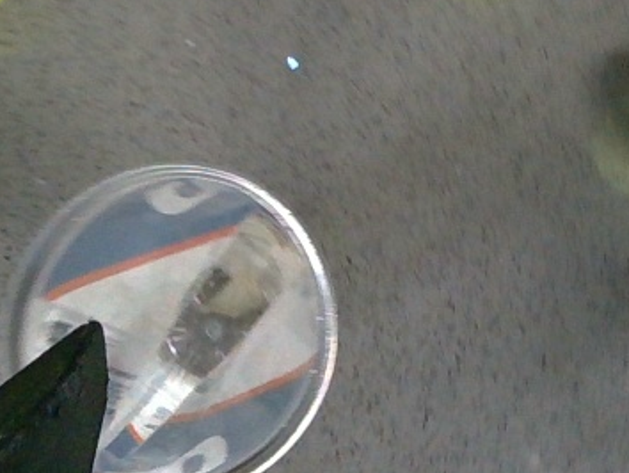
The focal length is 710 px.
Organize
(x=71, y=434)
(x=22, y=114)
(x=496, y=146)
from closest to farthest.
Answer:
(x=71, y=434), (x=22, y=114), (x=496, y=146)

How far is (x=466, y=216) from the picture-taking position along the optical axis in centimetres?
39.1

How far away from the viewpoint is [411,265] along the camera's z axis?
1.258ft

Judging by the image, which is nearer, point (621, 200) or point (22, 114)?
point (22, 114)

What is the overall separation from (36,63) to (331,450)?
25.4 centimetres

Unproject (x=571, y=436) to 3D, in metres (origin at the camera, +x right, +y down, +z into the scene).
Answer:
(0.138, 0.107, 0.383)

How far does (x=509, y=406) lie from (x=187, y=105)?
0.235m

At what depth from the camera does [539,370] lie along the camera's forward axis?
0.385 m

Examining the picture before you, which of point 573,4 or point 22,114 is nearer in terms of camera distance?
point 22,114

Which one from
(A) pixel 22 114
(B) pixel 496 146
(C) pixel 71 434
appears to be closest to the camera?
(C) pixel 71 434

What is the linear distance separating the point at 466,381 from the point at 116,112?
0.767 ft

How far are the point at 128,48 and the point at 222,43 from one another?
51mm

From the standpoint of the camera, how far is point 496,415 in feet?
1.244

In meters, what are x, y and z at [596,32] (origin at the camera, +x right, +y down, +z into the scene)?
(0.168, -0.121, 0.414)

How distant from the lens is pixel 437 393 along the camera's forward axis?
14.83 inches

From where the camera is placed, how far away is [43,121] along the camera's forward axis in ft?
1.209

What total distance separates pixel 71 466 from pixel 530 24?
0.389 metres

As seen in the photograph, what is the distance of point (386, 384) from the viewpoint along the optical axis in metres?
0.374

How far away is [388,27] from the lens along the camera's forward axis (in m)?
0.399

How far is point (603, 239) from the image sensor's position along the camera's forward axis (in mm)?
399

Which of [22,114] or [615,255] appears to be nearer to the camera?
[22,114]

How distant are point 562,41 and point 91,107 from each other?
0.889 ft

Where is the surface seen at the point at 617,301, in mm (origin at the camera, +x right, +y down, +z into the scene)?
(170, 36, 396)
